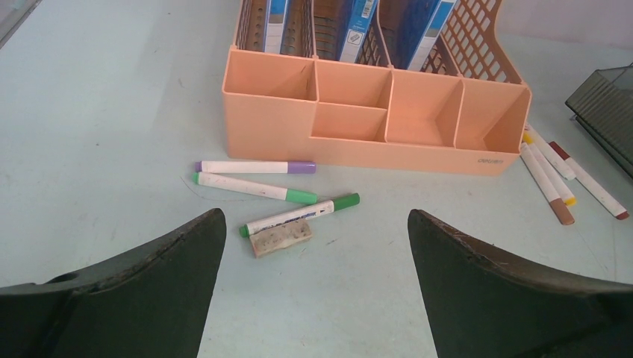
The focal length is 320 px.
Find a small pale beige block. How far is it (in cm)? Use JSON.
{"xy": [278, 238], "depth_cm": 28.5}
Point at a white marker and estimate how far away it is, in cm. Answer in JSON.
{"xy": [328, 206], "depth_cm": 31.5}
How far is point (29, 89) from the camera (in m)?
0.349
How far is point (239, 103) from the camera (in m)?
0.279
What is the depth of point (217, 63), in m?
0.426
